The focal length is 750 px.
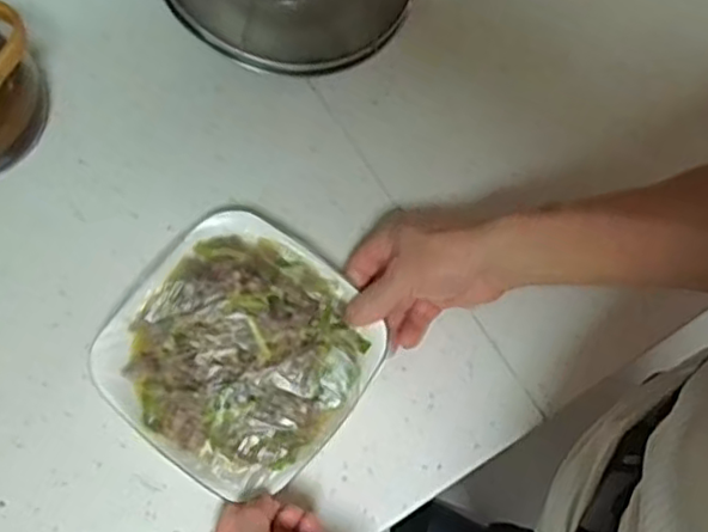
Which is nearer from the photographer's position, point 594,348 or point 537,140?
point 594,348

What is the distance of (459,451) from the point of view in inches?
22.68

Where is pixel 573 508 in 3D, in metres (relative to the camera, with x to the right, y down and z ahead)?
(0.129, 0.142, 0.437)

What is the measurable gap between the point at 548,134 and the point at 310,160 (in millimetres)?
217

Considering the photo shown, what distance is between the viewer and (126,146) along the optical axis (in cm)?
65.5

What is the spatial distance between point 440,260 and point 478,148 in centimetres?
18.1

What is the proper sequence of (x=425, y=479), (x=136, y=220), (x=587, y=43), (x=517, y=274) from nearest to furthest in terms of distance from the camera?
(x=517, y=274)
(x=425, y=479)
(x=136, y=220)
(x=587, y=43)

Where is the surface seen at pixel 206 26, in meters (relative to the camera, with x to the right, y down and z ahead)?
(-0.126, -0.204, 0.637)

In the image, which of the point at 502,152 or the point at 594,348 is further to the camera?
the point at 502,152

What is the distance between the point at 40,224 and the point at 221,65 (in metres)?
0.212

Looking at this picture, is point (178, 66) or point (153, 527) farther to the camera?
point (178, 66)

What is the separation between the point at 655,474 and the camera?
353 mm

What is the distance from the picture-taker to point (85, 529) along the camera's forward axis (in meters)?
0.559

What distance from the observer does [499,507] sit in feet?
4.139

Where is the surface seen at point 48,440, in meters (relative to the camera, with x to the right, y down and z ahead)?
(-0.236, 0.135, 0.576)

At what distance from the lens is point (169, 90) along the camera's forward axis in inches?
26.58

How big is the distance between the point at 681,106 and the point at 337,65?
32.4 centimetres

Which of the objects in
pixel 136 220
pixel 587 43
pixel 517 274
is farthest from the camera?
pixel 587 43

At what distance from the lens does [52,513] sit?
1.844 ft

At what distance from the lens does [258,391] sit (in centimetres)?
54.3

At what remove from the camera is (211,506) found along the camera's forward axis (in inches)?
22.13

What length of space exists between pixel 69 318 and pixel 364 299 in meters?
0.245

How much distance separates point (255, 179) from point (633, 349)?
0.342m
